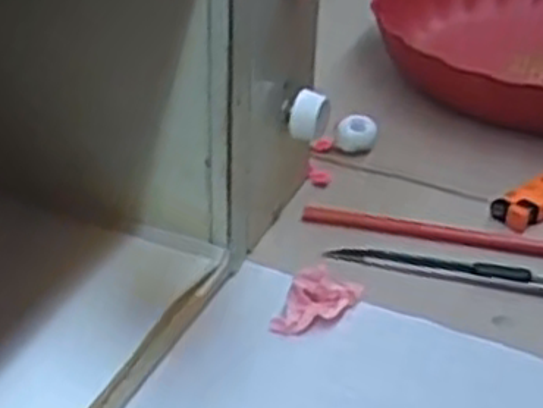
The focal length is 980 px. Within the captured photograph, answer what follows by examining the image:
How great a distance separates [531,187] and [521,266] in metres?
0.060

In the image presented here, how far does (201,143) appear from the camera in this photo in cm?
45.6

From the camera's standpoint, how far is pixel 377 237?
20.66 inches

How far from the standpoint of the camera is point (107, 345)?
495 mm

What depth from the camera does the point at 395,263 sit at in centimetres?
50.9

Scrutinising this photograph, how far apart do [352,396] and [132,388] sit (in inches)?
3.83

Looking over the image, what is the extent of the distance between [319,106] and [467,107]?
149 mm

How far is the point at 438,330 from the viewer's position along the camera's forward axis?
0.469m

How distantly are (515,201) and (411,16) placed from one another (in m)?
0.238

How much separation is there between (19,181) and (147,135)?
0.085 m

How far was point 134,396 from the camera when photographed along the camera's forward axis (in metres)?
0.431

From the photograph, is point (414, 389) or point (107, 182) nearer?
point (414, 389)

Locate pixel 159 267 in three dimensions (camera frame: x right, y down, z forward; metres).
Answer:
(-0.057, 0.032, 0.490)

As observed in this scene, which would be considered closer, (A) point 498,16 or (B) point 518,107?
(B) point 518,107

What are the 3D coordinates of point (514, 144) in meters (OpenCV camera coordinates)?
(0.149, -0.036, 0.620)

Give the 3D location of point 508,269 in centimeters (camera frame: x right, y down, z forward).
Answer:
(11.8, 3.3, 50.3)

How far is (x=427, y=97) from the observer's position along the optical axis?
63.7 centimetres

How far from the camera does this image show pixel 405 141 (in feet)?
2.005

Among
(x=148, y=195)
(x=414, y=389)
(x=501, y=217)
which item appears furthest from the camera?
(x=501, y=217)

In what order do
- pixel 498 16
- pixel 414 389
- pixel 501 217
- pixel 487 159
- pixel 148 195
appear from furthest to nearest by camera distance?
pixel 498 16 > pixel 487 159 > pixel 501 217 > pixel 148 195 > pixel 414 389

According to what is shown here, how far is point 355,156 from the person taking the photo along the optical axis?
0.594 meters

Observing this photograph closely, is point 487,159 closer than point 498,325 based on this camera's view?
No

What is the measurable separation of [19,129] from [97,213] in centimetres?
5.9
